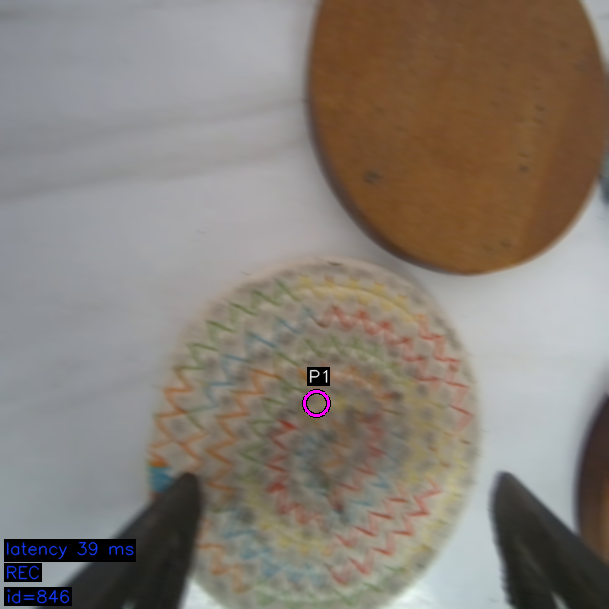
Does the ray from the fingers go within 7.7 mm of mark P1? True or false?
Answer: false
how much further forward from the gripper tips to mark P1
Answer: 16 mm
